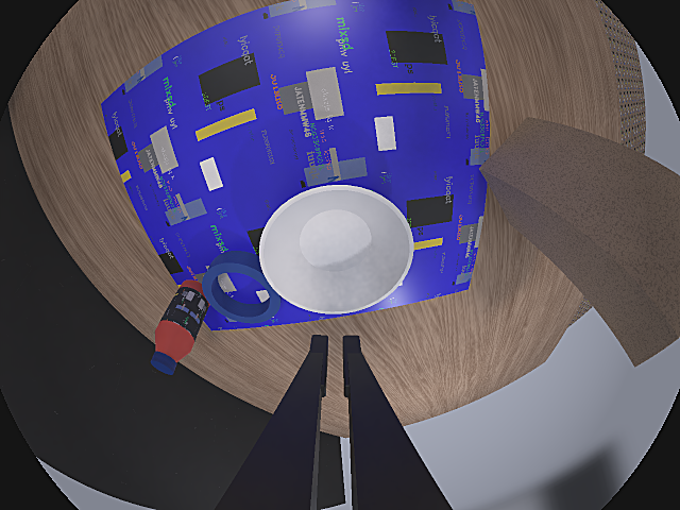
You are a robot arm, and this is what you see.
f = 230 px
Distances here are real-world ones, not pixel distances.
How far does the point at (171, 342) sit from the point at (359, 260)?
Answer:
23.7 cm.
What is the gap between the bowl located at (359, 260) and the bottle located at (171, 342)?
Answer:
11.6 cm.
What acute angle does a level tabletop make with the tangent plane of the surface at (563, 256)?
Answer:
90 deg.
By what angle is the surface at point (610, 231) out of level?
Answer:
90 deg.
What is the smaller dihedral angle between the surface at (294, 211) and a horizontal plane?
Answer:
48 deg.
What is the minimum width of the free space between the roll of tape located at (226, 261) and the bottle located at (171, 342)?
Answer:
1.0 cm.
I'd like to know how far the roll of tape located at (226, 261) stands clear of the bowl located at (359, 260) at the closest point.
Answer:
1.4 cm.
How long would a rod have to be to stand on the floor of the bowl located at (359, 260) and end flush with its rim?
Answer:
3.4 cm.
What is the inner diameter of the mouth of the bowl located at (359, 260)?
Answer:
14.0 cm.
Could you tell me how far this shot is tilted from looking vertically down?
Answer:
35 deg.
